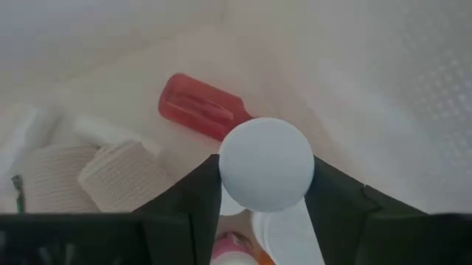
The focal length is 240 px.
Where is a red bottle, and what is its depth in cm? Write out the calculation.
Location: (195, 105)
Opposite edges: (196, 130), (214, 87)
Size in the image = sqrt((214 - 196)^2 + (130 - 87)^2) = 47 px
Real size ≈ 4.2 cm
Depth = focal length * real size / size in the image = 240 * 4.2 / 47 = 21.4 cm
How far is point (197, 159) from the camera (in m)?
0.217
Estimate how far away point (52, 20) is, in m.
0.227
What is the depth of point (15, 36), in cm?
22.4
